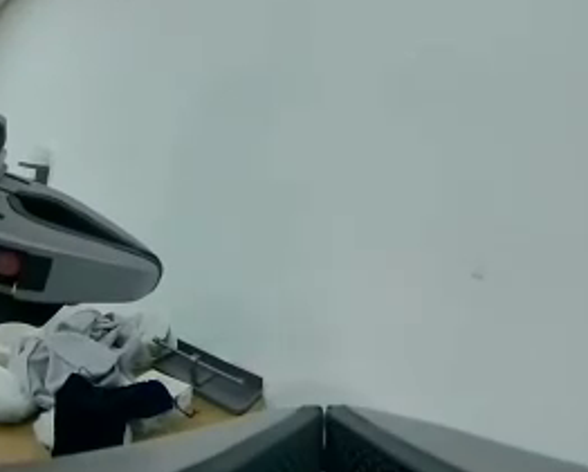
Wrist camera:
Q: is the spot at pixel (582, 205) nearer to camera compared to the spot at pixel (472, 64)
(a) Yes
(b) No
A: (a)
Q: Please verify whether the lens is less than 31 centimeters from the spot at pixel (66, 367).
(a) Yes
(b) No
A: (b)
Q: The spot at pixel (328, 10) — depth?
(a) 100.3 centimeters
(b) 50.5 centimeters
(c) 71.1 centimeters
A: (c)
